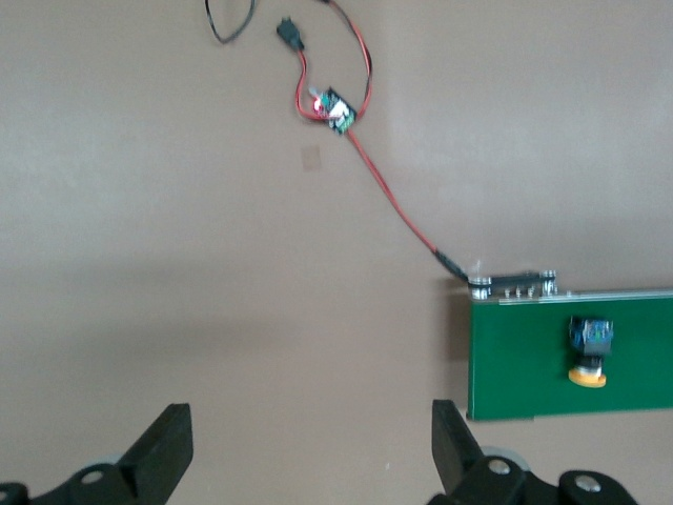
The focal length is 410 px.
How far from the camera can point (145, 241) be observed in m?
0.515

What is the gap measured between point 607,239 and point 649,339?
137 mm

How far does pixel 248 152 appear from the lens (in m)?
0.508

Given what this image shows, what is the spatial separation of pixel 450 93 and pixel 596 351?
36.1 centimetres

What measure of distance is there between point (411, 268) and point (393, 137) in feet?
0.561

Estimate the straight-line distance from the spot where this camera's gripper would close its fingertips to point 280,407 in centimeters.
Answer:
42.2

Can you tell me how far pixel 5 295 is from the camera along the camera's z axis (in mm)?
512

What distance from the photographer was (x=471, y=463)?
4.43 inches

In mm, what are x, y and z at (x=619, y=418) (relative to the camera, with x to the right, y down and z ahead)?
(410, 236, 591)

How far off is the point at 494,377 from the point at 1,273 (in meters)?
0.628

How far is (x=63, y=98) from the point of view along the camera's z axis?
0.486m

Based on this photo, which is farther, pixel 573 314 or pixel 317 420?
pixel 317 420

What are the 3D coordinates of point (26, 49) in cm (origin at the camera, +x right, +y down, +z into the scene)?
(-36.8, -24.3, 47.6)

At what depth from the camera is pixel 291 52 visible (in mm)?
495

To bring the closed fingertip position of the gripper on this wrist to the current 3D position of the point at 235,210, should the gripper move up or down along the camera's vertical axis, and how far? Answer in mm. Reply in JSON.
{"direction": "up", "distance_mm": 121}

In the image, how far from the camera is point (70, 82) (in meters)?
0.484

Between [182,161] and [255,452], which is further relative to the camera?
[255,452]

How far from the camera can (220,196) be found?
513 millimetres

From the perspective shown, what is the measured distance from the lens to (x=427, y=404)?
0.567m

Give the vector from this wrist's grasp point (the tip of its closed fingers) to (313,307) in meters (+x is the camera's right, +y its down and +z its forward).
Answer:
(-0.024, 0.005, 0.375)

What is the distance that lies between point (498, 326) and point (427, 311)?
0.314ft

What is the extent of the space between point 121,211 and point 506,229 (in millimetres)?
497

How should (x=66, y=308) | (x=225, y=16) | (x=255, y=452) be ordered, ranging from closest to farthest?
(x=225, y=16) → (x=66, y=308) → (x=255, y=452)

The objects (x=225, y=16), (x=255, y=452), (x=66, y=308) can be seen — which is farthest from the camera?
(x=255, y=452)

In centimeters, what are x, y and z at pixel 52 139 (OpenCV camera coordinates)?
(-35.0, -14.3, 49.1)

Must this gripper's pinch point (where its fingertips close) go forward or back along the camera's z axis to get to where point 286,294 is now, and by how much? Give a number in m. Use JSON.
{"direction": "forward", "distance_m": 0.370}
